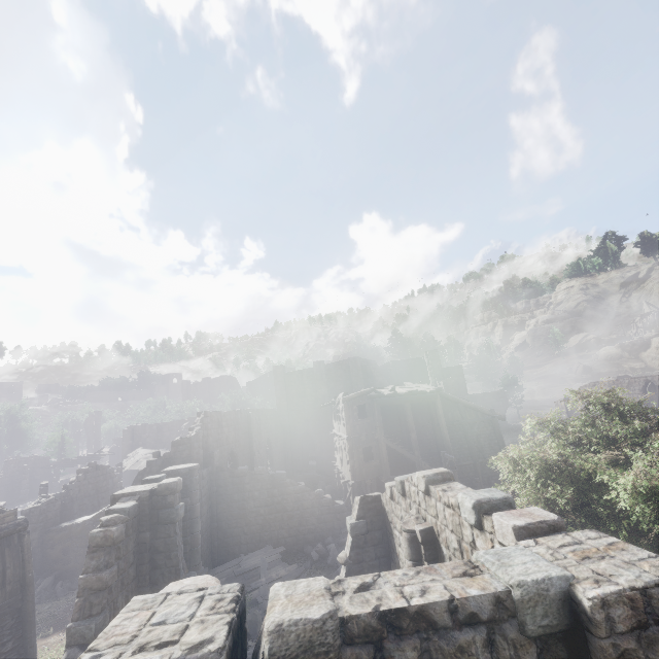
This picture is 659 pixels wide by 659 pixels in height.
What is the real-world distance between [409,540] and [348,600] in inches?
215

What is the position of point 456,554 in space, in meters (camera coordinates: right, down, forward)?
(2.57, 4.54, 6.65)

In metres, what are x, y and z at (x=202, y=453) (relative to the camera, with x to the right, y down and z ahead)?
(-7.78, 7.59, 20.16)

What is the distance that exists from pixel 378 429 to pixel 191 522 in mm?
12410

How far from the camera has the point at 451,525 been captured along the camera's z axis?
22.2 ft

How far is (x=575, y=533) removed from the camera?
441 centimetres

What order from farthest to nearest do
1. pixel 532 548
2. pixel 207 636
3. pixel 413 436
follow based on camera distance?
pixel 413 436, pixel 532 548, pixel 207 636

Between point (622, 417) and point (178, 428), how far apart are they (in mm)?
42014

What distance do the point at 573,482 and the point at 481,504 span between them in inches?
198

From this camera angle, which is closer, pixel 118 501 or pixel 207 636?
pixel 207 636

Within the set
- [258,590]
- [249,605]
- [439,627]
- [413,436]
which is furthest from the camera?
[413,436]

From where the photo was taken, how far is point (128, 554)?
1070 cm

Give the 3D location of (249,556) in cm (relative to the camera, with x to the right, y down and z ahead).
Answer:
(-433, 1231, 1786)

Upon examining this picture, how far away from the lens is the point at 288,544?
20125mm

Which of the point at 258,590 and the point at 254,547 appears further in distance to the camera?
the point at 254,547

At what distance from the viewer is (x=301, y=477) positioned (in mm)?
34844

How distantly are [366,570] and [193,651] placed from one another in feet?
37.2

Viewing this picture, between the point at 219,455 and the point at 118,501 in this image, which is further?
the point at 219,455

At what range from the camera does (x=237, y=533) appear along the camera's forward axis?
789 inches

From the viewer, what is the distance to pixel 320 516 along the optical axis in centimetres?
2072

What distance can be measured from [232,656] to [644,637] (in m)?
3.86

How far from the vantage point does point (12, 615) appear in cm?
1140

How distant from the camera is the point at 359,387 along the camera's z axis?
1496 inches
